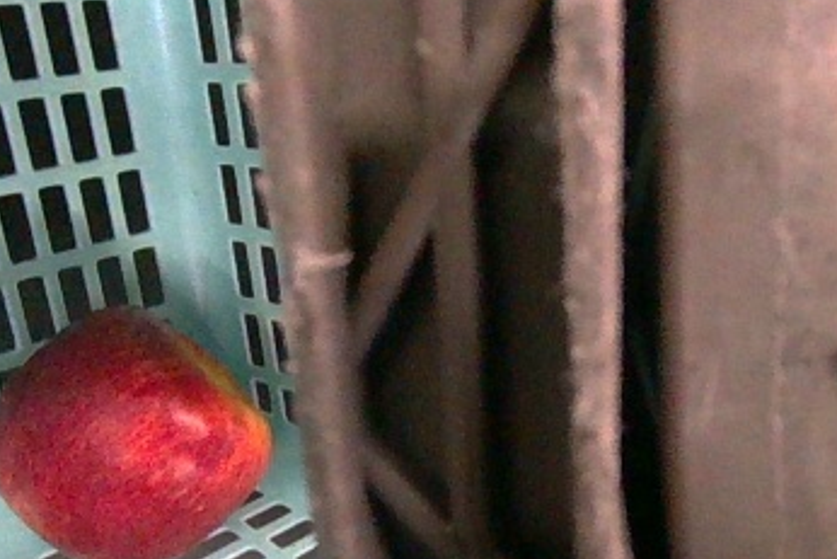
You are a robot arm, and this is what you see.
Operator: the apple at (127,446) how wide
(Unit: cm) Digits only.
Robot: 6.8
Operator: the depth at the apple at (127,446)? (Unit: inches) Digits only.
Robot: 10.0
